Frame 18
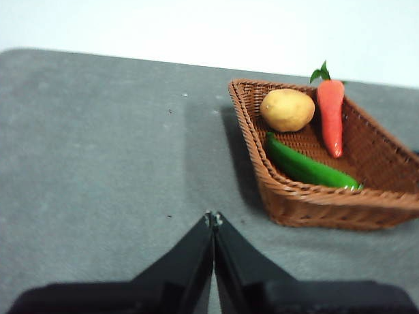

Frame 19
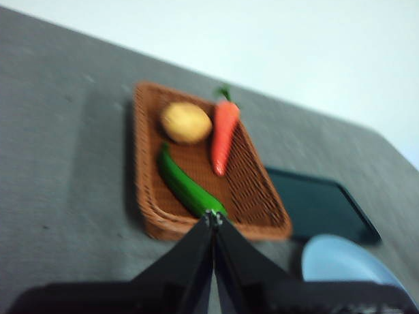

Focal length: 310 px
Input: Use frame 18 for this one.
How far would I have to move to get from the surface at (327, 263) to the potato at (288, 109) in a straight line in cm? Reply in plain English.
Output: I'd say 21.9 cm.
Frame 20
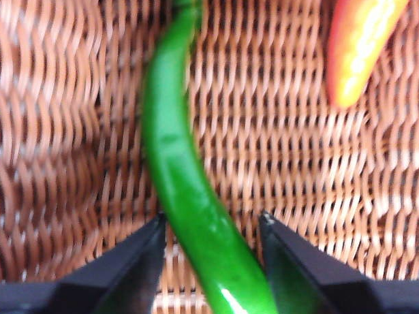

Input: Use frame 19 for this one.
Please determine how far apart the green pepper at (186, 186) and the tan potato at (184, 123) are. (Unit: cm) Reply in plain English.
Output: 11.3 cm or so.
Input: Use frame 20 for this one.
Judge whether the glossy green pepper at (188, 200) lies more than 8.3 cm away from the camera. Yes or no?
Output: yes
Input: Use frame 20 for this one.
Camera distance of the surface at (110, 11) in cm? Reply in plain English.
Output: That's 14.5 cm.
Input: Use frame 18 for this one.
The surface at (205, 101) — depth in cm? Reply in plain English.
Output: Estimated at 55.8 cm.
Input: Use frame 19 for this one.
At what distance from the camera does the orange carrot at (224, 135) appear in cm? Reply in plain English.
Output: About 50.3 cm.
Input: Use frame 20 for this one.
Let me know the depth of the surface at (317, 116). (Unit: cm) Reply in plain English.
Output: 15.9 cm, roughly.
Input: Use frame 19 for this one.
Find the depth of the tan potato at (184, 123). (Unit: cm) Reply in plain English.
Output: I'd estimate 46.2 cm.
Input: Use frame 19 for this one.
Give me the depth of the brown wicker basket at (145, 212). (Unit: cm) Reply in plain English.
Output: Looks like 29.9 cm.
